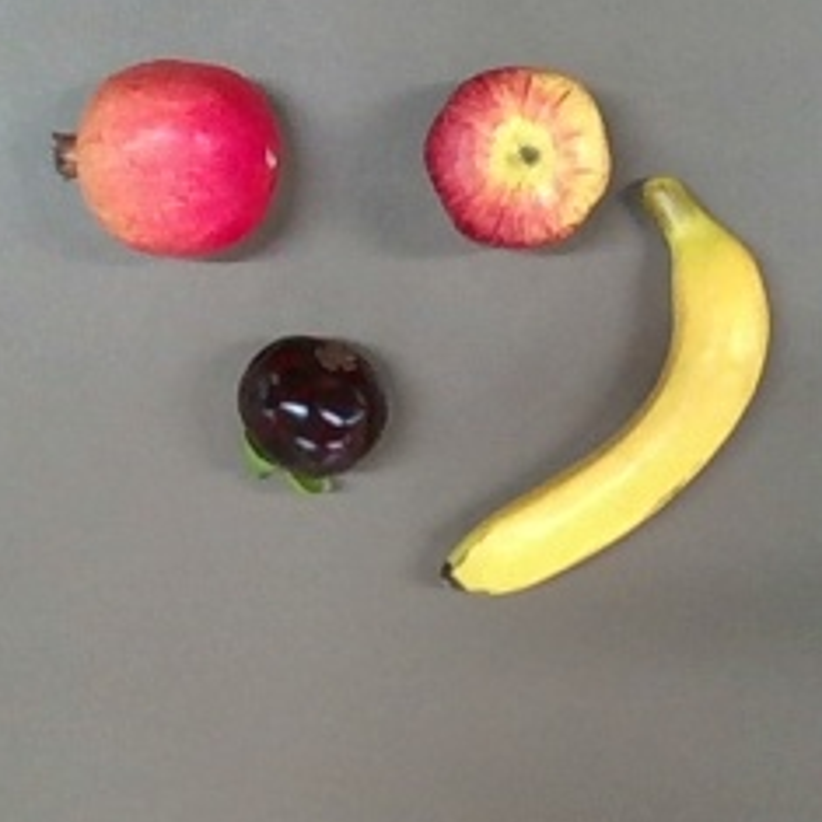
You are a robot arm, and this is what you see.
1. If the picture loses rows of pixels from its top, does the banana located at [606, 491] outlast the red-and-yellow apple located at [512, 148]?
Yes.
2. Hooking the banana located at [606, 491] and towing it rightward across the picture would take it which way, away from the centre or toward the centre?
Away from the centre.
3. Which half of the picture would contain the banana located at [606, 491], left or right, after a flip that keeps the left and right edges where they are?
Right.
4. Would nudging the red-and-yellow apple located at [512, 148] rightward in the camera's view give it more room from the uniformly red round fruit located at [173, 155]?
Yes.
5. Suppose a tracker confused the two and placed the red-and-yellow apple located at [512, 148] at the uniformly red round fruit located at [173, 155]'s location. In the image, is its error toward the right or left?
Left.
